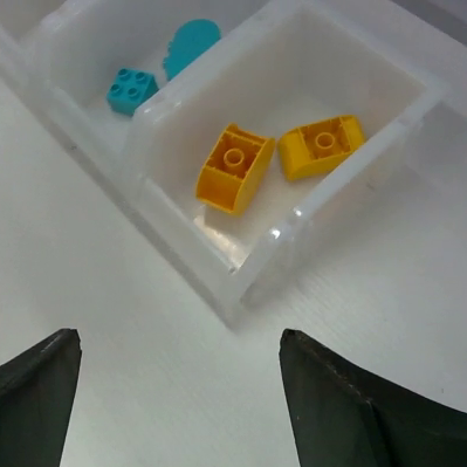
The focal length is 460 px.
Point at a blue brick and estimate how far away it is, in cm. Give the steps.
Position in the image: (132, 86)
Edge pixels: (111, 107), (146, 73)
Apparent size = √((146 - 111)² + (107 - 73)²) = 49 px
Real size ≈ 4.0 cm
Depth = focal length × real size / apparent size = 460 × 4.0 / 49 = 37.6 cm
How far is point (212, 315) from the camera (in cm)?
32.8
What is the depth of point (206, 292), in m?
0.33
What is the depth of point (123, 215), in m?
0.37
